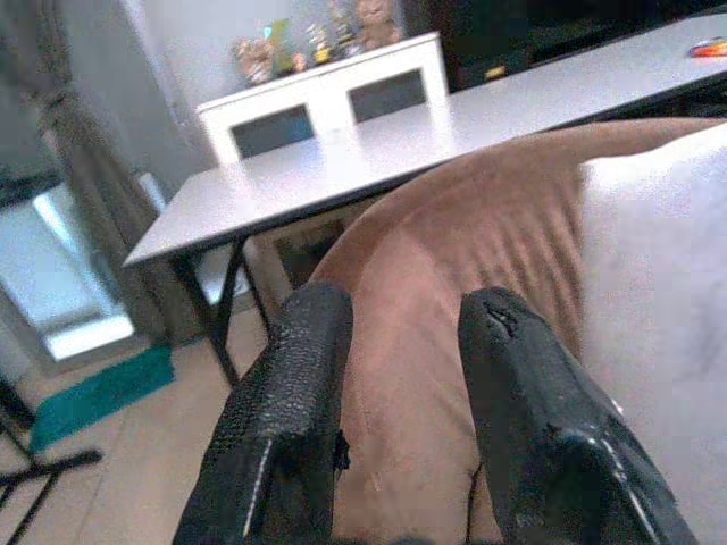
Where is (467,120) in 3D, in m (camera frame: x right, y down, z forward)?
(0.204, -0.309, 0.947)

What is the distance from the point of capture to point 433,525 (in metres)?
0.467

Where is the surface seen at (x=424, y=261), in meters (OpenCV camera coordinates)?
(0.074, -0.013, 0.606)

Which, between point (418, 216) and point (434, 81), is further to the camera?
point (434, 81)

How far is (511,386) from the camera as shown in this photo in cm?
6.8

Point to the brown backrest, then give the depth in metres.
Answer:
(454,239), 0.626 metres

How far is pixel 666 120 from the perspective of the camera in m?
0.670

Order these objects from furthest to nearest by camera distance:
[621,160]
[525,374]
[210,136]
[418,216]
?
1. [210,136]
2. [418,216]
3. [621,160]
4. [525,374]

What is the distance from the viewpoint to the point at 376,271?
0.578m

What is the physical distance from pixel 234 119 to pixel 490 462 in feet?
4.208

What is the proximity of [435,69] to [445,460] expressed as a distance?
108.6 cm

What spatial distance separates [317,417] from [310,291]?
29mm

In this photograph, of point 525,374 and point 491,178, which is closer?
point 525,374

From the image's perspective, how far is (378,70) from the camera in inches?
49.15

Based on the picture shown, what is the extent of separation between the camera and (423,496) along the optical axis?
46.5cm

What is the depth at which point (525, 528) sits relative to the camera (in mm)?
65

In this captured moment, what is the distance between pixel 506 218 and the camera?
0.639 meters

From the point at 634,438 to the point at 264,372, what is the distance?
1.99 inches
